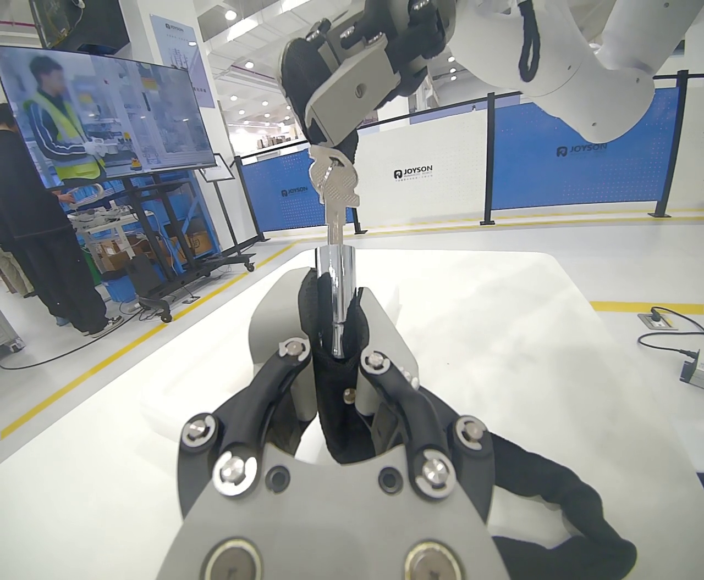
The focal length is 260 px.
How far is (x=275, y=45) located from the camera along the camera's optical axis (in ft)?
13.17

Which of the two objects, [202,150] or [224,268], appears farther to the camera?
[224,268]

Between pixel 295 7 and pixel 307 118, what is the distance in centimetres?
512.3

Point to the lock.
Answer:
[336, 275]

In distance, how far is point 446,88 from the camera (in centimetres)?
470.0

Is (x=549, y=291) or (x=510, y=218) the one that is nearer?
(x=549, y=291)

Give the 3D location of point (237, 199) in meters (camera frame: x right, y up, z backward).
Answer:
(-1.388, 1.356, -3.671)

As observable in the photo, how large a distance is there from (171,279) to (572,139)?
12.430 feet

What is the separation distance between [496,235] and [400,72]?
108.64 inches

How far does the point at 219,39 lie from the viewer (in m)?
3.71

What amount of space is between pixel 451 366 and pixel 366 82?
276mm

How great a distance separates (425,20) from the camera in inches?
4.45

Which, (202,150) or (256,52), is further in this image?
(256,52)

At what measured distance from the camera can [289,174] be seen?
336.6cm

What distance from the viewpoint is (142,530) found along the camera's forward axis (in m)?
0.18

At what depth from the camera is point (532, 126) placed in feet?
7.40

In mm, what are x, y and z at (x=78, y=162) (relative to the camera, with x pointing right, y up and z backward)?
(-1650, 848, -1553)

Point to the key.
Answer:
[333, 188]

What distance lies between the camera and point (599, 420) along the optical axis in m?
0.21
